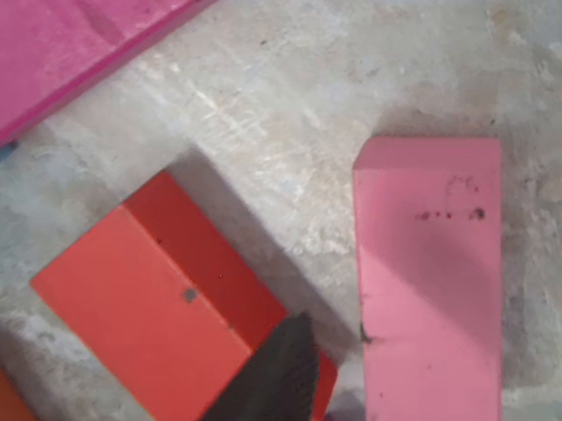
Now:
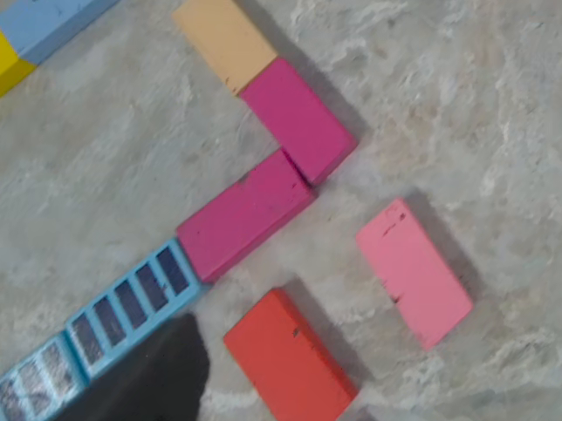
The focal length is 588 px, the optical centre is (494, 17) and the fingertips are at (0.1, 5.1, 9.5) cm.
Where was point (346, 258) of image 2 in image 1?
[306, 130]
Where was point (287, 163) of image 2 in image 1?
out of view
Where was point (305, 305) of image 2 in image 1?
[223, 210]
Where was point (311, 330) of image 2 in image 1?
[238, 256]
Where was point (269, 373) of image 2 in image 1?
[138, 329]
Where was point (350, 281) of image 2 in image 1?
[316, 177]
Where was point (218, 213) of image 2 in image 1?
out of view
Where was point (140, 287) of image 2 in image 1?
out of view
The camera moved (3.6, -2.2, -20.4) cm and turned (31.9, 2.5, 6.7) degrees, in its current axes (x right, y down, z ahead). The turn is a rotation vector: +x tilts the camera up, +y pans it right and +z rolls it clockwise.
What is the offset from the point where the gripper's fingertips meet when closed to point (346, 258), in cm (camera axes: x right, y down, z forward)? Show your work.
Match in image 1: (306, 130)
Lens distortion: small
Corrected for the turn = (306, 130) rotated by (-31.9, -2.5, -6.7) degrees = (248, 604)
Parallax in y = 604 - 258 = 346 px
Pixels from centre = 604 - 17 = 587 px
Depth = (focal length * move down - pixels from centre * move ahead) / parallax = (588 * (-2.2) - 587 * (-20.4)) / 346 = (-1293.6 - (-11974.8)) / 346 = 10681.2 / 346 = 30.9 cm
Right of the camera ~ -7.7 cm
Down from the camera ~ 11.8 cm
Offset = (right, down, depth) - fingertips = (-7.7, 11.8, 30.9) - (0.1, 5.1, 9.5) = (-7.8, 6.7, 21.4) cm
Would closing now pinch that exact spot? no
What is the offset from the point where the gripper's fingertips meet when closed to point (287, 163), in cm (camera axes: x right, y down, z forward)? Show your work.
Match in image 1: out of view, so can't triangulate
Estimated depth ~ 30.0 cm
Right of the camera ~ -10.5 cm
Down from the camera ~ 6.9 cm
Offset = (right, down, depth) - fingertips = (-10.5, 6.9, 30.0) - (0.1, 5.1, 9.5) = (-10.6, 1.8, 20.5) cm
Would closing now pinch that exact spot? no
